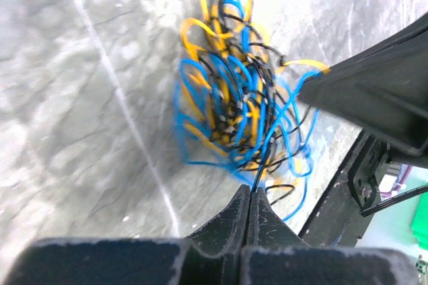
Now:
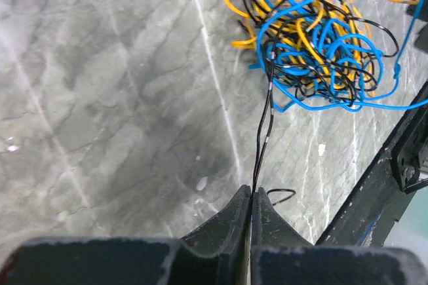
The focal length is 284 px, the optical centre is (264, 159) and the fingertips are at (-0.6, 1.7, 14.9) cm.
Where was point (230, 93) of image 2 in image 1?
[156, 150]
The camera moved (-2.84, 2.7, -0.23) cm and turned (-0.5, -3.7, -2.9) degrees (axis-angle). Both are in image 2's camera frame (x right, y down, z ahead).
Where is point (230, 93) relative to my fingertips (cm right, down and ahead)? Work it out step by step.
In image 1: (156, 150)
Lens distortion: small
With the camera's turn undone = (156, 150) rotated by (0.5, 3.7, 2.9) degrees = (177, 143)
Disparity in x = 177 - 230 = -53 px
Pixels from centre = 177 - 264 = -87 px
Depth = (focal length * move right - pixels from centre * move ahead) / disparity = (284 * (-2.84) - (-87) * (-0.23)) / (-53) = (-806.56 - 20.01) / (-53) = -826.57 / (-53) = 15.6 cm
Right of the camera = (x - centre x) * depth / focal length = (230 - 264) * 15.6 / 284 = -1.9 cm
Down from the camera = (y - centre y) * depth / focal length = (93 - 159) * 15.6 / 284 = -3.6 cm
Offset = (right, down, depth) - fingertips = (-1.9, -3.6, 15.6) - (-0.6, 1.7, 14.9) = (-1.3, -5.3, 0.7) cm
Would the fingertips close on that exact spot? no
